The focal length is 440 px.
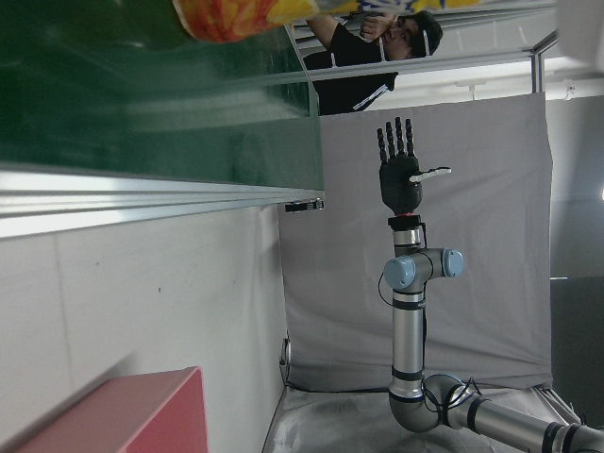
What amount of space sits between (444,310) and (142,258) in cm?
120.5

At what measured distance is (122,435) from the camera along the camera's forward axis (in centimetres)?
36.1

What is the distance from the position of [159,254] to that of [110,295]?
5.25 inches

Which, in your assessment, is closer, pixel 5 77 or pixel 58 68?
pixel 5 77

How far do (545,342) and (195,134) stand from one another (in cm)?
160.3

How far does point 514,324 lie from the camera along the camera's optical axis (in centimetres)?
150.8

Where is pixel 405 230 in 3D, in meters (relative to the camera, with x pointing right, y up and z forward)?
(0.265, -0.012, 1.132)

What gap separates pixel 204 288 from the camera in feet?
2.66

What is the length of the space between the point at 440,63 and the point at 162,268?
1232mm

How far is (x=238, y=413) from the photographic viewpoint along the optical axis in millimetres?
963

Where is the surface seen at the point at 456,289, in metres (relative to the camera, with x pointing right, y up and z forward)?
(0.533, -0.221, 1.521)

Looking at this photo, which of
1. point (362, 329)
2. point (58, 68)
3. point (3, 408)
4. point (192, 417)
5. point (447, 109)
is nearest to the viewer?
point (58, 68)

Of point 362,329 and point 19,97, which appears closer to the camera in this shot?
point 19,97

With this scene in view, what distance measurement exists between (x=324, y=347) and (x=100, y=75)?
153.4cm

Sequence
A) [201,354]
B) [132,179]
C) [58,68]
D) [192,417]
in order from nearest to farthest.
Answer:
1. [58,68]
2. [132,179]
3. [192,417]
4. [201,354]

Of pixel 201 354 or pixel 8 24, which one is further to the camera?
pixel 201 354

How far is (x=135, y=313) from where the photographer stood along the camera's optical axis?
1.857 ft

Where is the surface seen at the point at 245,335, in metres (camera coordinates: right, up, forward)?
(-0.141, -0.268, 1.065)

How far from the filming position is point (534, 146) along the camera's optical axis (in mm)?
1446

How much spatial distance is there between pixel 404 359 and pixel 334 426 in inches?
15.34

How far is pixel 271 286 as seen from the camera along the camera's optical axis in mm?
1407

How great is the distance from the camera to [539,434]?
3.194 feet

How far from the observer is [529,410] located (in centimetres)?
139.2
